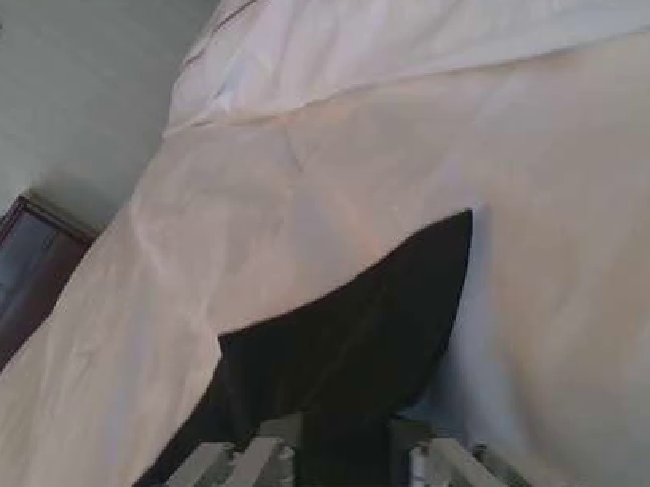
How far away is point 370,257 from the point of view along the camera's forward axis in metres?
0.323

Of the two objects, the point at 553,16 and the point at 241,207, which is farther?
the point at 241,207

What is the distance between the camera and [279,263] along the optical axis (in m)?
0.397

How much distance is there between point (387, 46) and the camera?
42.1 cm

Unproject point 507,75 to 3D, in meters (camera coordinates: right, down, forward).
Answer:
(0.093, -0.086, 0.328)

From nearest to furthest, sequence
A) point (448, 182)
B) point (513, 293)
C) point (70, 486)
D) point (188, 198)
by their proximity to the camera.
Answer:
point (513, 293) → point (448, 182) → point (70, 486) → point (188, 198)

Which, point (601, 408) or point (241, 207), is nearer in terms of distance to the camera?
point (601, 408)

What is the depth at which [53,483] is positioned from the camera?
1.823 feet

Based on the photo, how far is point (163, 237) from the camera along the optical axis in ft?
2.444

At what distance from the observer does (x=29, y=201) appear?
9.139 feet

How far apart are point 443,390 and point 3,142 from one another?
3366mm

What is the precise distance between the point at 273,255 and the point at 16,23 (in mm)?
3231

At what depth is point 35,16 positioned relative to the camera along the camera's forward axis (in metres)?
3.106

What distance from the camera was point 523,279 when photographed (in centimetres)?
23.3

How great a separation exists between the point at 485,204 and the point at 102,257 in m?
1.022

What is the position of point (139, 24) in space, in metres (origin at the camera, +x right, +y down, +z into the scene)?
(-0.957, -1.126, 3.280)

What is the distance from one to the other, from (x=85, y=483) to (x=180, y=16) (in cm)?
321.0

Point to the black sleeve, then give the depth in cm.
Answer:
(356,333), 27.6 cm
